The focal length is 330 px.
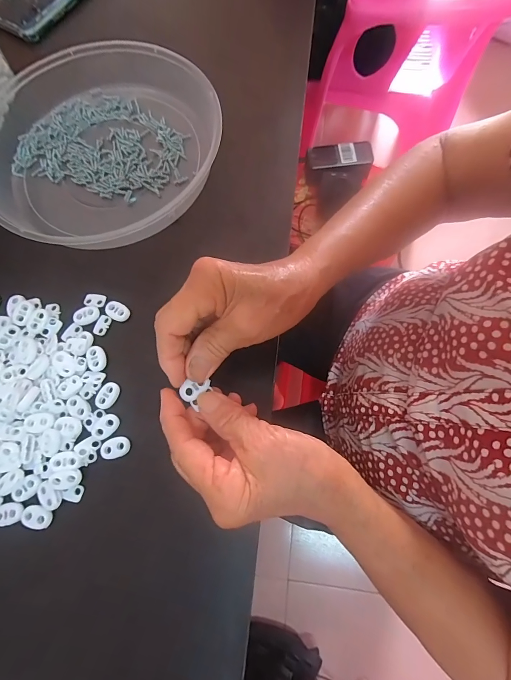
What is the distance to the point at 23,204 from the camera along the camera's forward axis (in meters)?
0.33

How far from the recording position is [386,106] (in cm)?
81.7

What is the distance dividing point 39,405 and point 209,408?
5.96 inches

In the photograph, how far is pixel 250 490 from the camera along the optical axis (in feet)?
0.59

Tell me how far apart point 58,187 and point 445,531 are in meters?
0.48

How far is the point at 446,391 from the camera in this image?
244 millimetres

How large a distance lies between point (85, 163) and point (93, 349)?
20.4 cm

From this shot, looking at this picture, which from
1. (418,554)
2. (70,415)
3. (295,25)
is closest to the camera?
(418,554)

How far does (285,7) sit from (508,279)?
44.1cm

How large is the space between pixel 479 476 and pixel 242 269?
201 millimetres

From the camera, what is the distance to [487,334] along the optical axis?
8.29 inches

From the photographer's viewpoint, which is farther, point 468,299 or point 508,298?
point 468,299

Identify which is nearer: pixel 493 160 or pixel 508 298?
pixel 508 298

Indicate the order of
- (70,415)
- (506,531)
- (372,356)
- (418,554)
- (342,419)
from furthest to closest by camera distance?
(342,419), (372,356), (70,415), (418,554), (506,531)

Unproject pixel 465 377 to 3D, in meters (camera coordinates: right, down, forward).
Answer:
(0.146, 0.026, 0.224)

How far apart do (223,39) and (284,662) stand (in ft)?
4.02

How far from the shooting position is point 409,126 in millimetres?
891

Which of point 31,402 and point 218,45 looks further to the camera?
point 218,45

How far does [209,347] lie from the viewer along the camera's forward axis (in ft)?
0.72

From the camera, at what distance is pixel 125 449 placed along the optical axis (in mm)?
259

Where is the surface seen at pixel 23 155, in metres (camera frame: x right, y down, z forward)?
(-0.245, -0.195, 0.345)

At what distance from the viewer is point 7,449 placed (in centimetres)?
25.4

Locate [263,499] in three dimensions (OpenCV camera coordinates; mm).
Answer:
(5, 88, 179)
